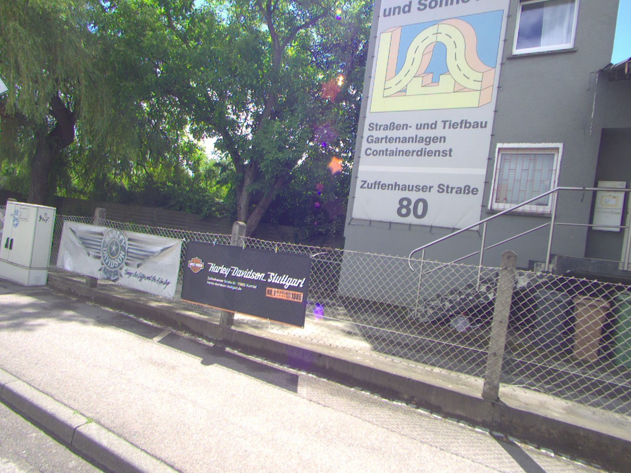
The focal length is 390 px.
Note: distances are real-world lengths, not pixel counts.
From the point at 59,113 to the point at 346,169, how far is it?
523 inches

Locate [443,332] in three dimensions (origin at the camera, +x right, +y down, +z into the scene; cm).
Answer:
(221, 160, 672)

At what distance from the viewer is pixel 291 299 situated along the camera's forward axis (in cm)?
440

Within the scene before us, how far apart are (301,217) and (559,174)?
42.9 ft

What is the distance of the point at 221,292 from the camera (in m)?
4.92

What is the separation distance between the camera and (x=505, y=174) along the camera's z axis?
28.1ft

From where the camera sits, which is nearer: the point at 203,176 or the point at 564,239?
the point at 564,239

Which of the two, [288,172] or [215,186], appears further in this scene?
[215,186]

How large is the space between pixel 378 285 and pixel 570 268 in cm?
410

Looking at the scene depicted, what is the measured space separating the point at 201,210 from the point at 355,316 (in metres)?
13.1

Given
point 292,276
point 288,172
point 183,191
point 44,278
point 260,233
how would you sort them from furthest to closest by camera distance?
1. point 183,191
2. point 260,233
3. point 288,172
4. point 44,278
5. point 292,276

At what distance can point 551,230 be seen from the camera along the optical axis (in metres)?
7.78

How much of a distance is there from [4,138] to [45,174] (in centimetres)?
220

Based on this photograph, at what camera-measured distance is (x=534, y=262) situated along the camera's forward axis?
7842 millimetres

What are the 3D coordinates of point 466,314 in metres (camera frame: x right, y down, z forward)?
(2.73, 1.37, 7.04)

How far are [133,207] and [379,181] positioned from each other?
1431cm

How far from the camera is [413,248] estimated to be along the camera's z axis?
907 cm

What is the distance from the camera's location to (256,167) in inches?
645

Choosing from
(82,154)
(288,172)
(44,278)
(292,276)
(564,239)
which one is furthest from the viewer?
(82,154)

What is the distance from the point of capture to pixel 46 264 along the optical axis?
22.3ft

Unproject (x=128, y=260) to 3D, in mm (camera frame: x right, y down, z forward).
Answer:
(-2858, 360, 5906)

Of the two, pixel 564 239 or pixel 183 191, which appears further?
pixel 183 191

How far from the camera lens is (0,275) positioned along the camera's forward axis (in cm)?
702
